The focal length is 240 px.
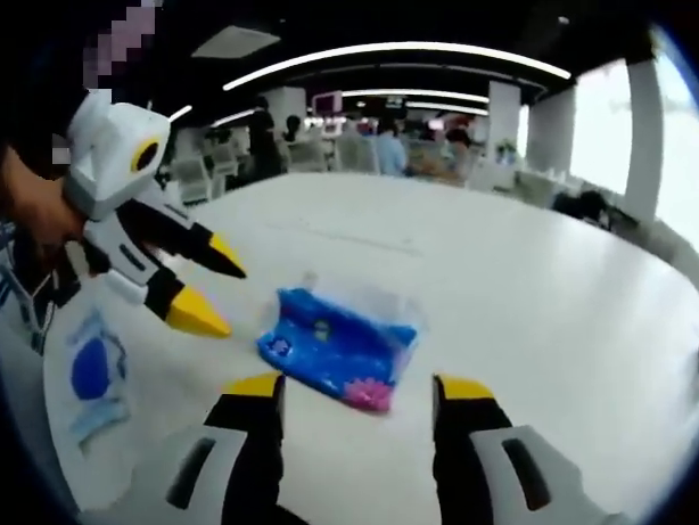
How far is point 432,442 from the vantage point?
130mm

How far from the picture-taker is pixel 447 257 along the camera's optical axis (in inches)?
13.97

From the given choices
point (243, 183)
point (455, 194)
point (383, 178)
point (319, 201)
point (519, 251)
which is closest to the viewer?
point (519, 251)

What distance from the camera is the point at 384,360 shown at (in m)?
0.183

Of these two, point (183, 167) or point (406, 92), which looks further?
point (406, 92)

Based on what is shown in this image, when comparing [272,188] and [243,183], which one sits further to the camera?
[243,183]

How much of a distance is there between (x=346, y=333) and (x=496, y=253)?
32.1 centimetres

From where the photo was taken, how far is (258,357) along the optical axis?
0.668 feet

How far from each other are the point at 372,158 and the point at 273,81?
4.380 metres

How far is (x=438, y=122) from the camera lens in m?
4.502

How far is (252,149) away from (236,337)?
3.409m

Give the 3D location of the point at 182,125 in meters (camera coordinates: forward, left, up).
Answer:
(4.175, 4.124, 3.407)

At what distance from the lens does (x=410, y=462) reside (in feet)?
0.387

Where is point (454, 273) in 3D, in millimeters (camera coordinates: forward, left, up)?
(317, -148, -15)

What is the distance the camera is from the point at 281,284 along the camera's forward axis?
30.6 centimetres

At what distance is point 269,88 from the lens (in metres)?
4.183

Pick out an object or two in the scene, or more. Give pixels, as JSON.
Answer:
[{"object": "blue-and-white flat packet", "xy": [93, 375]}]

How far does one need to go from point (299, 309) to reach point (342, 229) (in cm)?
26.8
